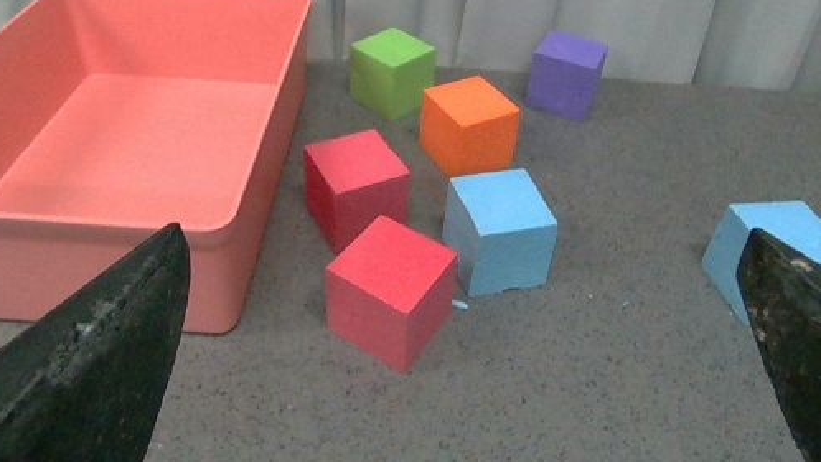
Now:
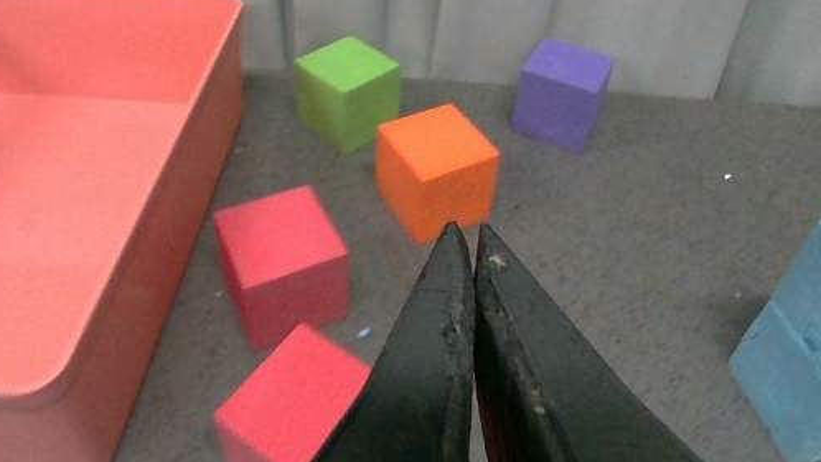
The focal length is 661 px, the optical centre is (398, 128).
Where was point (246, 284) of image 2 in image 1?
[336, 191]
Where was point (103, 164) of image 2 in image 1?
[196, 126]
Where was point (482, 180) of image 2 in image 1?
[507, 131]
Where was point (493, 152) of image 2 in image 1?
[516, 109]
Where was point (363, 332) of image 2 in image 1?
hidden
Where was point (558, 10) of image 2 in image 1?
[561, 8]
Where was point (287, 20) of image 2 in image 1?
[338, 17]
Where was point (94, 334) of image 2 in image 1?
[244, 206]
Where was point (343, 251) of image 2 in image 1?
[407, 171]
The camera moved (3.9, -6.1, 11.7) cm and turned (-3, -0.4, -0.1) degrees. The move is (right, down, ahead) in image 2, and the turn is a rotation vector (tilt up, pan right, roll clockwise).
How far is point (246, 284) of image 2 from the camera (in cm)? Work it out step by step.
Same point in image 1: (336, 191)
Lens distortion: small
Corrected for the turn = (336, 191) rotated by (3, 0.4, 0.1) degrees = (341, 156)
Shift in y = 156 − 284 = -128 px
Pixels from centre = 156 − 128 = 28 px
Depth = (focal length × move down − pixels from centre × move ahead) ÷ shift = (661 × (-6.1) − 28 × 11.7) ÷ (-128) = (-4032.1 − 327.6) ÷ (-128) = -4359.7 ÷ (-128) = 34.1 cm
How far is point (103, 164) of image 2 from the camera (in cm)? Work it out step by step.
Same point in image 1: (196, 126)
Lens distortion: small
Corrected for the turn = (196, 126) rotated by (3, 0.4, 0.1) degrees = (201, 91)
Shift in x = 201 − 103 = 98 px
Pixels from centre = 201 − 398 = -197 px
Depth = (focal length × move right − pixels from centre × move ahead) ÷ shift = (661 × 3.9 − (-197) × 11.7) ÷ 98 = (2577.9 − (-2304.9)) ÷ 98 = 4882.8 ÷ 98 = 49.8 cm
